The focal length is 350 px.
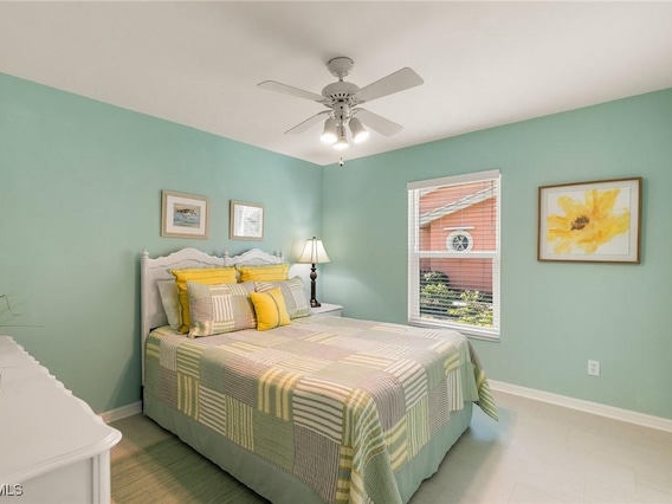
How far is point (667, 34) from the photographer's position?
6.45 feet

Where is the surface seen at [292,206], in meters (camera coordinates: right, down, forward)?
(-0.54, -0.56, 4.24)

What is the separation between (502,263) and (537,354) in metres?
0.84

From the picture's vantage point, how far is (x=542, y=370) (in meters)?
3.11

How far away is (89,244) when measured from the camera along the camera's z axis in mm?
2529

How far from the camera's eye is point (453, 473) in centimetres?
207

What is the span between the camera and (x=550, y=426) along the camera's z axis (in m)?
2.65

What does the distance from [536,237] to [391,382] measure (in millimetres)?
2183

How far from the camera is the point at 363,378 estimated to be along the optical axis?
1.71 meters

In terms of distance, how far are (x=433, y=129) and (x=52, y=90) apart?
10.2ft

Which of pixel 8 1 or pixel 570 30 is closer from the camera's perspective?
pixel 8 1

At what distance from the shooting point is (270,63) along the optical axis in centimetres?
213

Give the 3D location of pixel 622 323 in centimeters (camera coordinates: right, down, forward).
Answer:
(220, 55, 279)

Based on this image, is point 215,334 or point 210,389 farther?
point 215,334

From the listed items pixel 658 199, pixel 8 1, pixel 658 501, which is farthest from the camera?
pixel 658 199

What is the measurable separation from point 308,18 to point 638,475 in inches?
123

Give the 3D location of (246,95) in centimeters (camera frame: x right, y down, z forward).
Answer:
(-67, -117, 255)

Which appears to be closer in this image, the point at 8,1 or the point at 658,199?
the point at 8,1

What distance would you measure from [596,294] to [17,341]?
168 inches

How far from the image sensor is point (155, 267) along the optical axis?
2838mm

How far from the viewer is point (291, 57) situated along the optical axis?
2065 millimetres

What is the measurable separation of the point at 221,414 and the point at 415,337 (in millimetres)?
1365

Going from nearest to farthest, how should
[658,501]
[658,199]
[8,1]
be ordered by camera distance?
[8,1]
[658,501]
[658,199]
